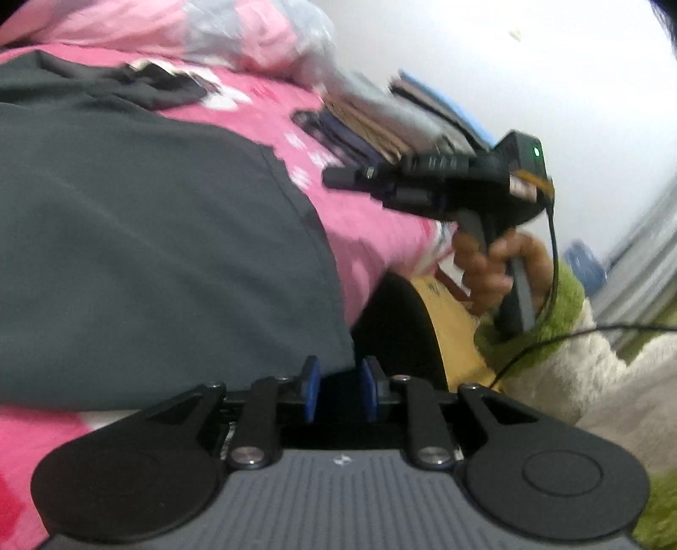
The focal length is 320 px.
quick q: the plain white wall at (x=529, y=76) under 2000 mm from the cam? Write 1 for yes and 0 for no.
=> 1
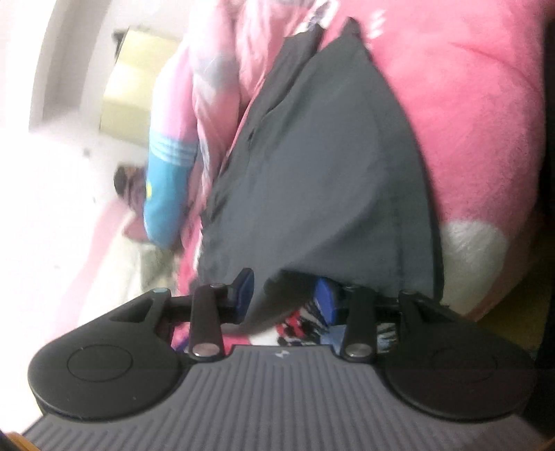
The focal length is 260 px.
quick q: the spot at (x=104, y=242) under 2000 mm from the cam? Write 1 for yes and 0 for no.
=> 1
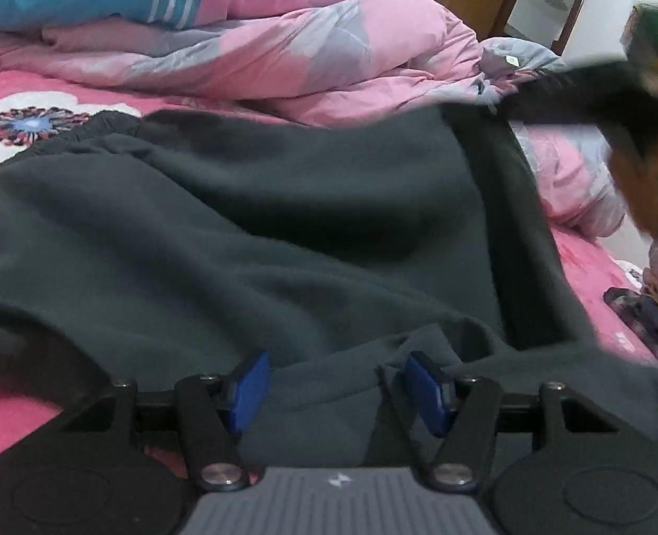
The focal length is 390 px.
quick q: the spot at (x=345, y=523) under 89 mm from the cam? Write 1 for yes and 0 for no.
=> 1
